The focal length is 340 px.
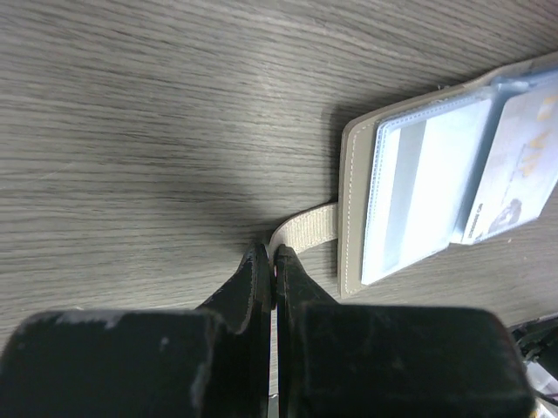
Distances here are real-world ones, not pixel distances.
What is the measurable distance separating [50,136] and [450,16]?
0.461 feet

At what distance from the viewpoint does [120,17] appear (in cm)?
8.6

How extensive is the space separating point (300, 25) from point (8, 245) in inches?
4.51

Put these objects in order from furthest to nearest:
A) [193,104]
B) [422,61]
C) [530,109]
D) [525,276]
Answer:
[525,276] > [530,109] > [422,61] > [193,104]

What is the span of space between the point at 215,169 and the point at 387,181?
0.072 meters

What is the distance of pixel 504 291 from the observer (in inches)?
12.19

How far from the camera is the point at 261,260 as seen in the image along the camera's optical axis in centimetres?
12.2

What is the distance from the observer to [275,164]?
130 mm

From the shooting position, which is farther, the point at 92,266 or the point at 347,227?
the point at 347,227

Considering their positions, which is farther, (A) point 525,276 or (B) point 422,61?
(A) point 525,276

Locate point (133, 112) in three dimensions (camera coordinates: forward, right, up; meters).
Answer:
(0.100, -0.043, 0.029)

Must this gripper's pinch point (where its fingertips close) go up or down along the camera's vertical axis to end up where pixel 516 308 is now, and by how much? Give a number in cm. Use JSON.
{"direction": "down", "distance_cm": 8.5}

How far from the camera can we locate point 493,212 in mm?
184

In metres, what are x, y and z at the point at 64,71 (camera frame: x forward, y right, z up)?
(0.088, -0.056, 0.036)

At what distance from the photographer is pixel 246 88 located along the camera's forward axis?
11.0 centimetres

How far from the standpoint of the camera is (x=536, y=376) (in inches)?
17.84

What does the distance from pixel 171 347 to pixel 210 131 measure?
91mm

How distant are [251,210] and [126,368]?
10.9 cm

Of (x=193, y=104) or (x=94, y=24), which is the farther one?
(x=193, y=104)

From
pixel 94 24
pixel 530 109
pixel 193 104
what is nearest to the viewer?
pixel 94 24

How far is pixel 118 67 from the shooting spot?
0.092 meters

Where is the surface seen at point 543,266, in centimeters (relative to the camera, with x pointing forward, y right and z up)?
(31.7, 24.7, -5.3)

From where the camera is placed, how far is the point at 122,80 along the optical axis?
0.309 feet

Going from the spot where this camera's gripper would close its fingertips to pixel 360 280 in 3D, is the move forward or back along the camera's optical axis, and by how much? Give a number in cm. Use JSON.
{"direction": "forward", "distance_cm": 3.1}

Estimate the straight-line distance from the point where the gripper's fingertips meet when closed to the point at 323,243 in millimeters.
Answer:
31

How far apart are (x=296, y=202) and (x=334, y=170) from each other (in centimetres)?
2.1

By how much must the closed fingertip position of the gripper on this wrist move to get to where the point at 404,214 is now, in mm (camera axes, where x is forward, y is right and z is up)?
(13, 63, 16)
